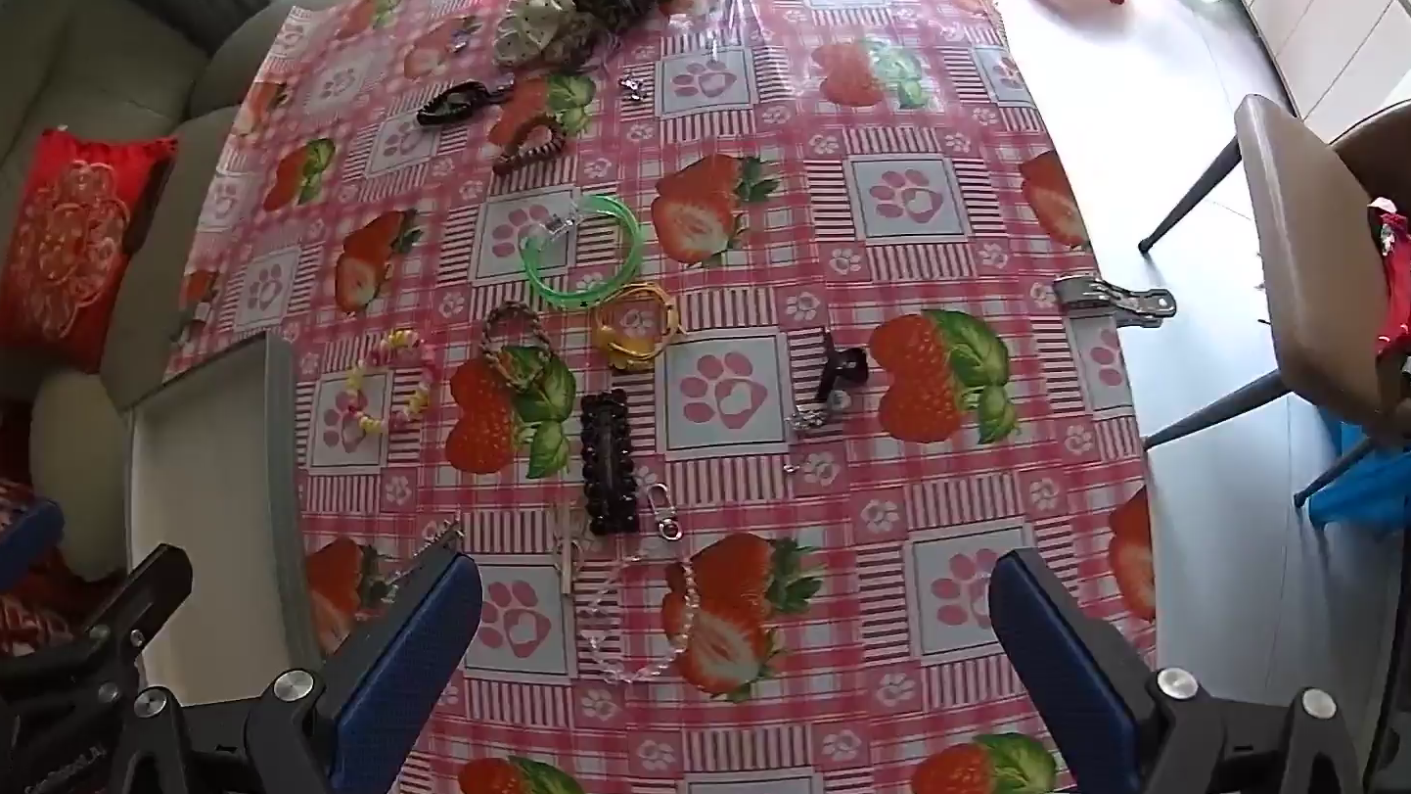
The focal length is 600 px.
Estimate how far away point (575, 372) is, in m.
0.35
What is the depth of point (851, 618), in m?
0.30
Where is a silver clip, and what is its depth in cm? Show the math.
Pixel: (659, 495)
Edge pixels: (654, 482), (674, 542)
Size in the image = sqrt((674 - 654)**2 + (542 - 482)**2) = 63 px
True size ~ 3.4 cm
Depth = focal length * true size / size in the image = 600 * 3.4 / 63 = 32.4 cm
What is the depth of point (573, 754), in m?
0.28
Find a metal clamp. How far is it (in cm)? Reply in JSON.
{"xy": [1082, 293], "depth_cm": 34.0}
